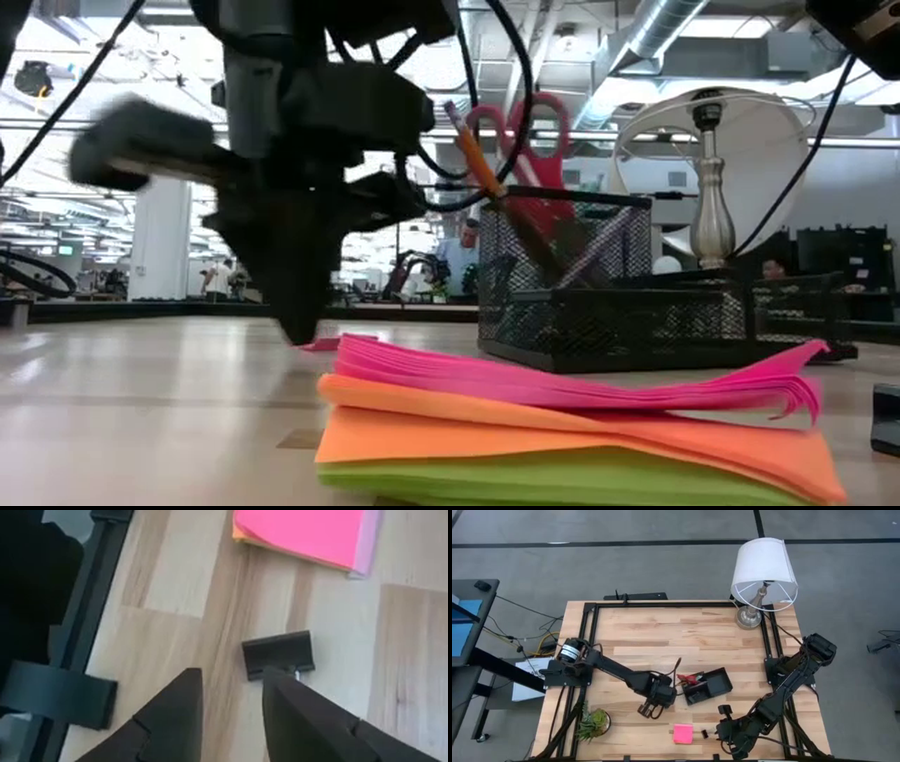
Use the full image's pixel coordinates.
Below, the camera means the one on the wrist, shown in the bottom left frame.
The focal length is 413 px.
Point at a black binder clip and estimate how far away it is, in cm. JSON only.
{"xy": [276, 653], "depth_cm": 19.9}
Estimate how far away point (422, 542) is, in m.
0.22
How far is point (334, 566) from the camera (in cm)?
21.5
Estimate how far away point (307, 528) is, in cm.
21.6
